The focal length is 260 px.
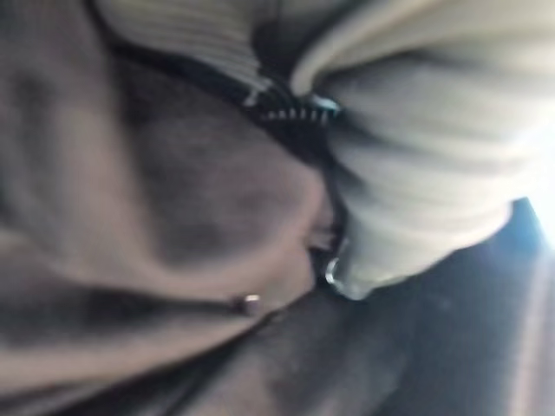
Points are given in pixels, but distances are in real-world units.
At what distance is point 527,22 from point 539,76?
15mm

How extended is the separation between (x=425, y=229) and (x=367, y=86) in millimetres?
48

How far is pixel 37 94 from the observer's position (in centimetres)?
8.4

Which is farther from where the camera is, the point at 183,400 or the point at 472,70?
the point at 183,400

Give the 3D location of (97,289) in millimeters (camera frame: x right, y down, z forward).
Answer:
(-55, 22, 78)

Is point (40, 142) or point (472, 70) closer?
point (472, 70)

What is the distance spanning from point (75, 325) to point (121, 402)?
28 mm

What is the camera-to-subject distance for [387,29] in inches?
2.15

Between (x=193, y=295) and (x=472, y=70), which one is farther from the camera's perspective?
(x=193, y=295)

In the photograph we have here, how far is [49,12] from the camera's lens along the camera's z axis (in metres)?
0.074

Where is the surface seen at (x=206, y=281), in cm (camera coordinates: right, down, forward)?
(-2.6, 2.1, 8.7)

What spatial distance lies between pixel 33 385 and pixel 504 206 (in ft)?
0.487

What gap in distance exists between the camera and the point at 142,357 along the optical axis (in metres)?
0.078

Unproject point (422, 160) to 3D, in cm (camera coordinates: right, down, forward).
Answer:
(4.0, -1.6, 7.6)

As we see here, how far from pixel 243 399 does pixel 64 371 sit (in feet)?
0.171

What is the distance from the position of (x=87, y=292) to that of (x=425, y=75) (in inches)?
4.33

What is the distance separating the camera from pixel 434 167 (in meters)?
0.076

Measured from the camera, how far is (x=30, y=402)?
0.227 feet

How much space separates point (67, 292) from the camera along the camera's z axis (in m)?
0.076

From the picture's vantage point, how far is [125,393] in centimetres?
8.0

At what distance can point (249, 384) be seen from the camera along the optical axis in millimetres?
91
